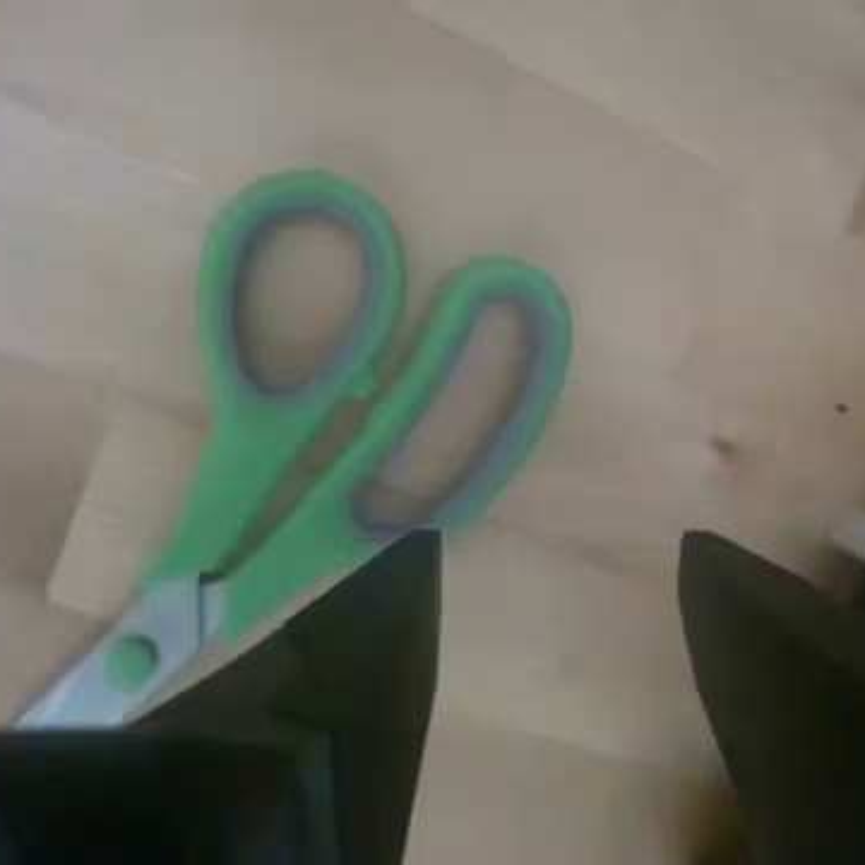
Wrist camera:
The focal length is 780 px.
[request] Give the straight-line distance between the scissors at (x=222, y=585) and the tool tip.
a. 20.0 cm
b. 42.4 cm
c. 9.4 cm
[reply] c
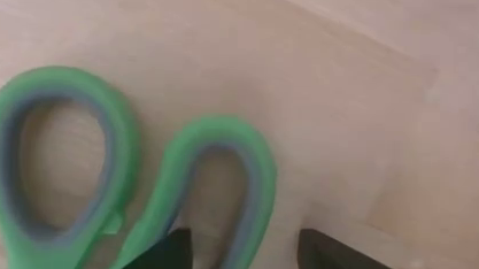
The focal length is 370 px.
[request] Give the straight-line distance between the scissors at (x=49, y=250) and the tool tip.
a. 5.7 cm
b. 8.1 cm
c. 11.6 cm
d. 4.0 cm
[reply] a
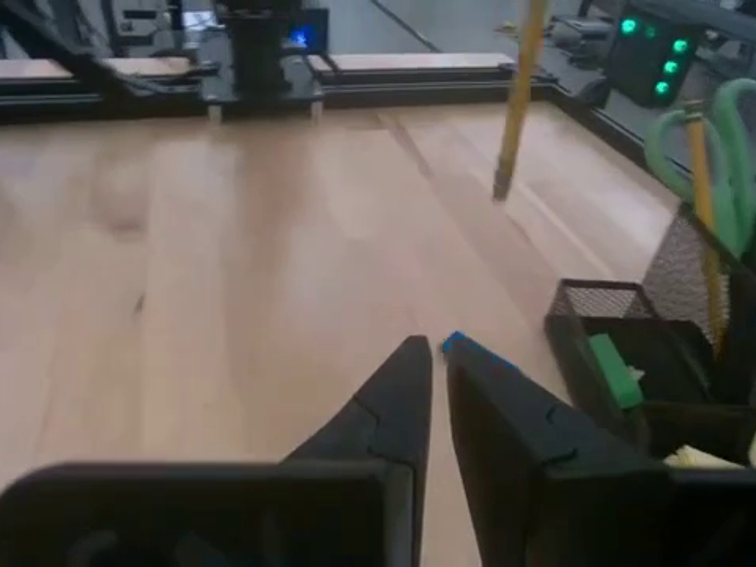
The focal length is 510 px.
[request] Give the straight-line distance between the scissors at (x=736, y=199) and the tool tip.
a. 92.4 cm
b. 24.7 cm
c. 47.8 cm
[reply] b
